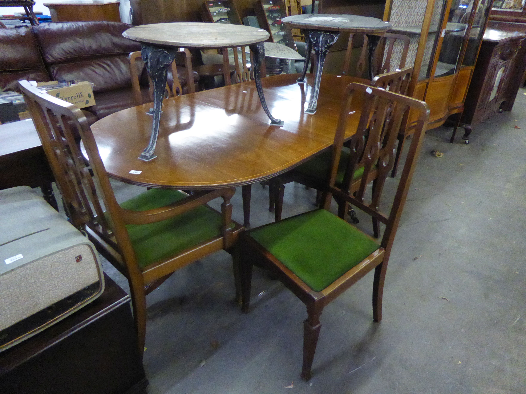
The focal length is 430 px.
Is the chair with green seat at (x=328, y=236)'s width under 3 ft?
yep
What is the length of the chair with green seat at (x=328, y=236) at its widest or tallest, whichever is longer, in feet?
around 3.6 ft
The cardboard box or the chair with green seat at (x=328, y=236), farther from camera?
the cardboard box
